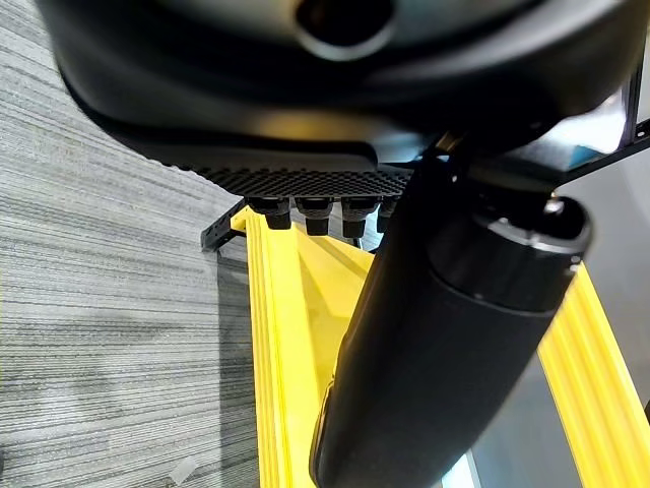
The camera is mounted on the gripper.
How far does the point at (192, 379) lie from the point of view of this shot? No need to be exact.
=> approximately 57 cm
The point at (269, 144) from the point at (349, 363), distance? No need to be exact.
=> approximately 8 cm
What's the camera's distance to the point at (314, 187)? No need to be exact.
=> approximately 9 cm
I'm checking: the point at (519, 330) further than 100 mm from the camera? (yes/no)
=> no
